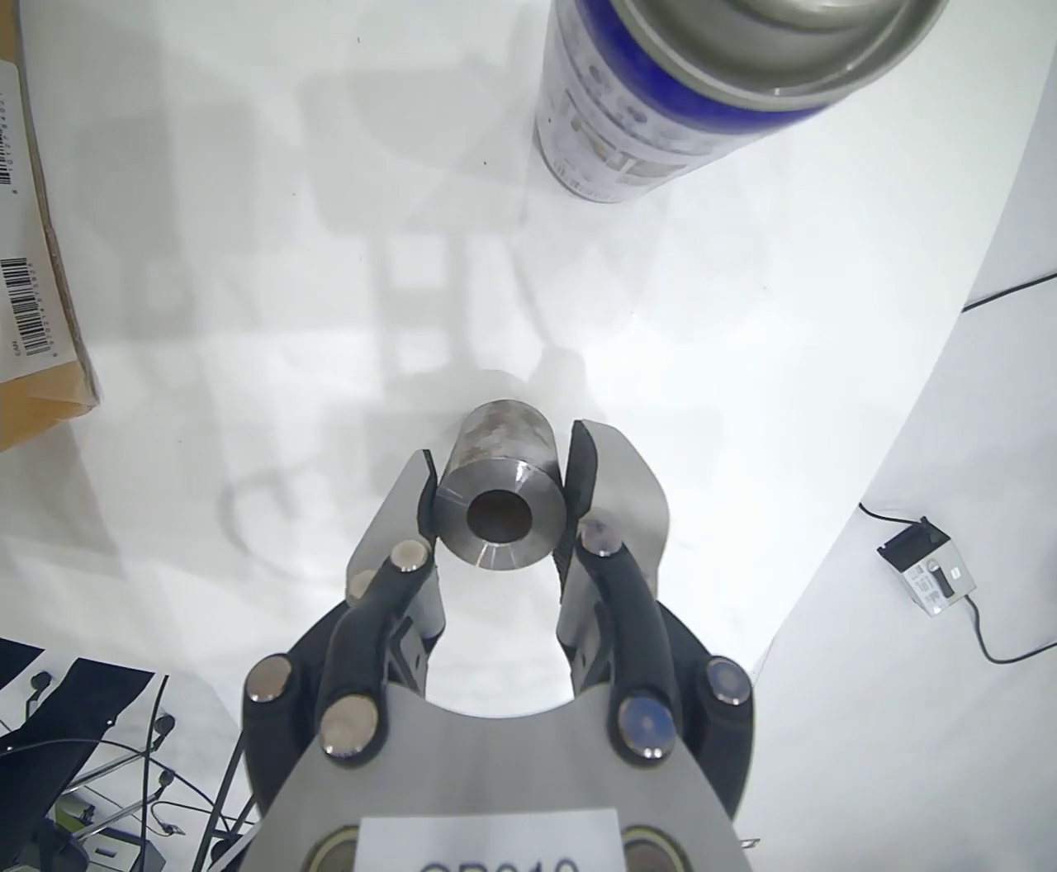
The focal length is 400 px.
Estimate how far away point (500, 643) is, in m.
0.214
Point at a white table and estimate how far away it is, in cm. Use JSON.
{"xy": [248, 206], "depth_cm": 12.3}
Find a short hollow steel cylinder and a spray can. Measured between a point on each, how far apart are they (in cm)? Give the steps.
Short hollow steel cylinder: pixel (500, 487), depth ≈ 10.3 cm
Spray can: pixel (661, 100), depth ≈ 4.7 cm
Gap across the image ≈ 6.1 cm
Depth gap = 10.3 - 4.7 = 5.6 cm
Total distance = √(gap across the image² + depth gap²) = √(6.1² + 5.6²) = 8.3 cm
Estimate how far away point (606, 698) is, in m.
0.061
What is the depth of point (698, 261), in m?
0.126
